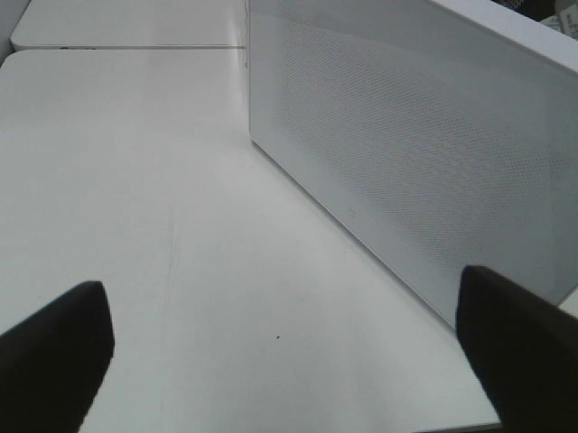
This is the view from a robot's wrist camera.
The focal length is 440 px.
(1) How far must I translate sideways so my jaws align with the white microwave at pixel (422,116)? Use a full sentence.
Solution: The TCP must translate sideways to align with the white microwave, by 9.8cm to the right.
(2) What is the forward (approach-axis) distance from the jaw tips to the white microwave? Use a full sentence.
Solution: Only counting the approach direction, the white microwave is forward of the fingertip plane by 21.1cm.
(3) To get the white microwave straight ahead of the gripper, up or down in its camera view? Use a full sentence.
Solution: In the wrist camera image, pointing straight at the white microwave requires the gripper to move up.
